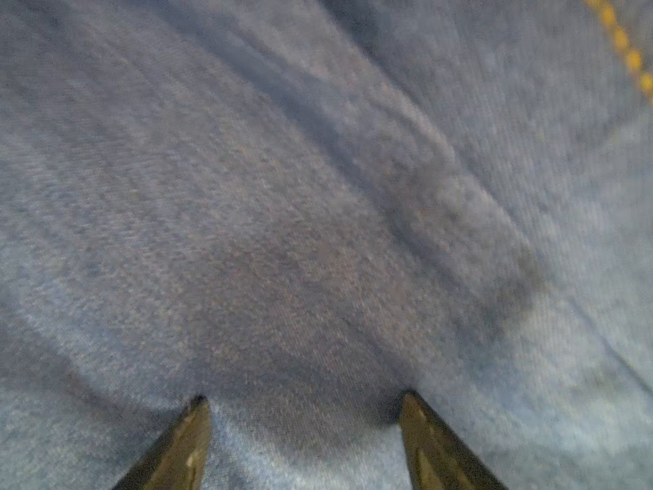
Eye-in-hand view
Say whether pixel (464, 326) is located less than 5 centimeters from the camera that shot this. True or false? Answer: False
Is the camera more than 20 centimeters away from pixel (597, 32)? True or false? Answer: False
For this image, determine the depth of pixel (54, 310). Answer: 8.2 centimeters
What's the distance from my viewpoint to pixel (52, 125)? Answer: 7.8 centimeters
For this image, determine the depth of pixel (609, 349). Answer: 10.8 centimeters
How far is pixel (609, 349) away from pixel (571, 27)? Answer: 10.5 centimeters
